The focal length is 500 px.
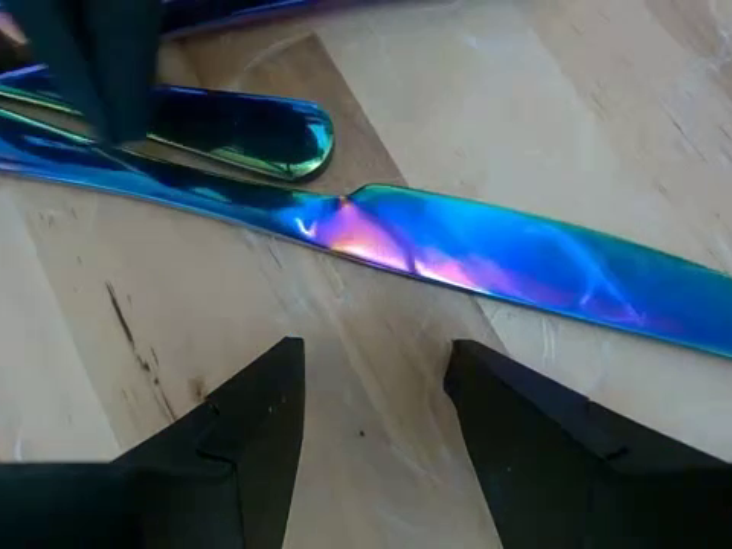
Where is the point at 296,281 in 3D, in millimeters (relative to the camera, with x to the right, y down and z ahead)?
(-16, 2, 115)

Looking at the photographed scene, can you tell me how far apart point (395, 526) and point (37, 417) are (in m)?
0.09

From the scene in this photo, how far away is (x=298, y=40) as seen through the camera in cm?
12.5

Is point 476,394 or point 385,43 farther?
point 385,43

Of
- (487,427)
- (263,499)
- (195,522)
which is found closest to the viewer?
(195,522)

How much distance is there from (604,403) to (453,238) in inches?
1.89

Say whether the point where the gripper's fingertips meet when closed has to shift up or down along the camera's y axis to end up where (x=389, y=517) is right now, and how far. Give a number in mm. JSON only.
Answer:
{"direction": "down", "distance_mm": 33}

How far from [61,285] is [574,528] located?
0.12 m

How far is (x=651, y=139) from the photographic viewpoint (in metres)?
0.12

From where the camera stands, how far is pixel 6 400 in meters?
0.11

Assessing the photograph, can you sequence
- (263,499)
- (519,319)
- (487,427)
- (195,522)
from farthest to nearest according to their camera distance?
(519,319) → (487,427) → (263,499) → (195,522)

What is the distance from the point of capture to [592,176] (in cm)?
11.7

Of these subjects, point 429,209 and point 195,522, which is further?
point 429,209

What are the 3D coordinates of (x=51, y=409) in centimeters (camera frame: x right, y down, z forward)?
(-7.4, 3.2, 11.1)

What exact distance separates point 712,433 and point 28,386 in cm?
15.3

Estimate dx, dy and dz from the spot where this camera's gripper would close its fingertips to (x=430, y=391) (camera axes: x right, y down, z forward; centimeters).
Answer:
(1.0, 0.7, 0.1)

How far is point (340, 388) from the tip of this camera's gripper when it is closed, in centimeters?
1.2

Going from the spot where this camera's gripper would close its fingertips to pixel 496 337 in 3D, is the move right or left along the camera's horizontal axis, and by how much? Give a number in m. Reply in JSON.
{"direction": "right", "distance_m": 0.024}

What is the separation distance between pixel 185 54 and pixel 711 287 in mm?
135

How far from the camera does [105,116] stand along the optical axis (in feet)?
0.31

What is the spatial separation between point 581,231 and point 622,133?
0.091ft

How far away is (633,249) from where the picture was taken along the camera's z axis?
0.11 metres

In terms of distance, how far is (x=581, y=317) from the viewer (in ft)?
0.35

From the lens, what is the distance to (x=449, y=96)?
12.1 cm

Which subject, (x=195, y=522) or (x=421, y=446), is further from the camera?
(x=421, y=446)

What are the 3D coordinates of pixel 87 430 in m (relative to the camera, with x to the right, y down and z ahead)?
(-0.064, 0.036, 0.110)

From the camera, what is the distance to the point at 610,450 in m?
0.06
